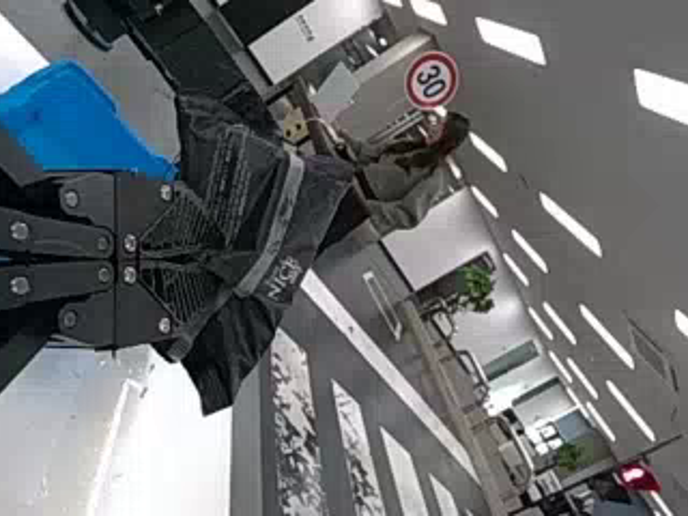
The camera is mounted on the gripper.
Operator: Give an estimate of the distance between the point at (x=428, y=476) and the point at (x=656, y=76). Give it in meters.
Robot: Estimated: 3.44 meters.
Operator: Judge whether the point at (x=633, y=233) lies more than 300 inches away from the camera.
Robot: No
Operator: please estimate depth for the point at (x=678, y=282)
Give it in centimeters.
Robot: Depth: 375 centimeters.
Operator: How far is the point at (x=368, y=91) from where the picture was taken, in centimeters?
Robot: Estimated at 600 centimeters.
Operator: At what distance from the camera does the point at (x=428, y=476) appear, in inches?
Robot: 158 inches, roughly.
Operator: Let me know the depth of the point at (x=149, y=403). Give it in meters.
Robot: I'd say 0.50 meters.
